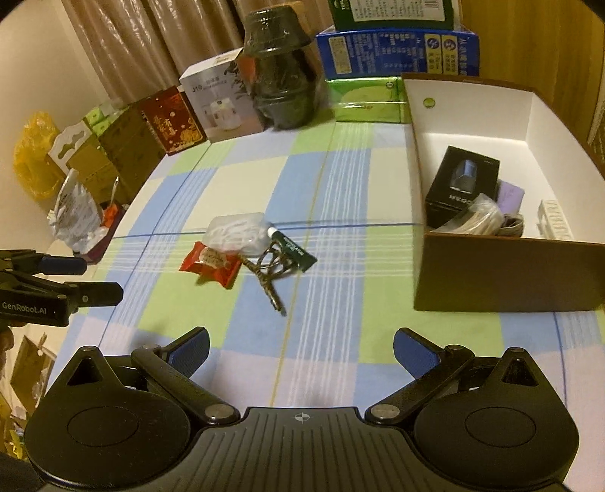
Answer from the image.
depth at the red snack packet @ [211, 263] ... 33.7 cm
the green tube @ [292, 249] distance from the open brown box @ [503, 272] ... 23.4 cm
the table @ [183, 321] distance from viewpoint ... 32.6 cm
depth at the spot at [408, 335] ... 11.5 cm
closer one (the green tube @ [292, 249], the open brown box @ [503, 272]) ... the open brown box
